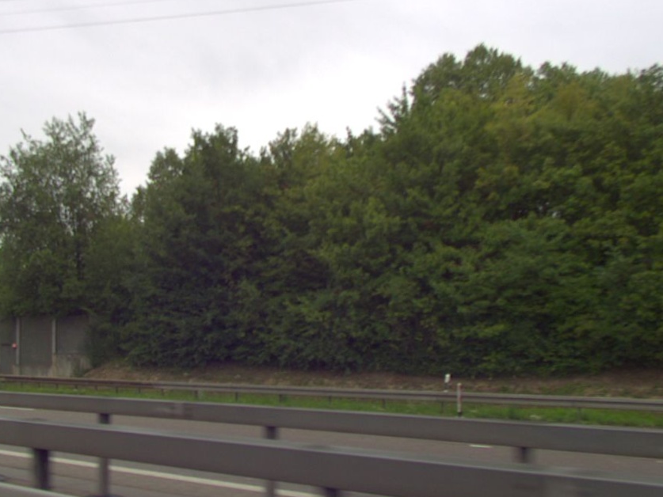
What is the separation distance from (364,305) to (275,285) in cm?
413

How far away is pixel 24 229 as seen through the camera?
40004 millimetres

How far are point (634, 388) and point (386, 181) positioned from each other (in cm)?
1208

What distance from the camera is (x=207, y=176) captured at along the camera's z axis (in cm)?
3711

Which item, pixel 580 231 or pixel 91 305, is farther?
pixel 91 305

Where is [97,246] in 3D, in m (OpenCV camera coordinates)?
(-12.80, -0.21, 42.19)

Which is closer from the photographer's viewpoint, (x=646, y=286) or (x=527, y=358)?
(x=646, y=286)

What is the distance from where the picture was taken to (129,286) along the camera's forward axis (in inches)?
1445

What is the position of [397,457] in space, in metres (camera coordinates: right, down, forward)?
(1.00, 3.14, 12.34)

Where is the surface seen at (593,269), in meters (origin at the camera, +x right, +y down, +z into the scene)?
(9.17, 0.81, 30.55)

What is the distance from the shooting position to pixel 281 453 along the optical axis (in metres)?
12.6

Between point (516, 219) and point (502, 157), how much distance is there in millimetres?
2518

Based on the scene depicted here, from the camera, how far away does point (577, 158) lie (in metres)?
31.8

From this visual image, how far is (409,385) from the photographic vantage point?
102 ft

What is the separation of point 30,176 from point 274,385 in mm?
19112

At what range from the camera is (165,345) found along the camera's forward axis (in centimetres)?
3638

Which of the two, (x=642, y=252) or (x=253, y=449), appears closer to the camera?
(x=253, y=449)

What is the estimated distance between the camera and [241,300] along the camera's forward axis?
1478 inches

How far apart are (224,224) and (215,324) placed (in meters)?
4.40

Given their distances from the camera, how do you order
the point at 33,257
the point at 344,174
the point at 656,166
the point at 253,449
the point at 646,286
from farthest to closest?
the point at 33,257, the point at 344,174, the point at 656,166, the point at 646,286, the point at 253,449

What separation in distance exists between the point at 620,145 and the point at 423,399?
12401 mm

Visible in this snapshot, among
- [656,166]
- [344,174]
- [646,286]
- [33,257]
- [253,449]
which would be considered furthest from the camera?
[33,257]

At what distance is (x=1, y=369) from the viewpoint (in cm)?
3978
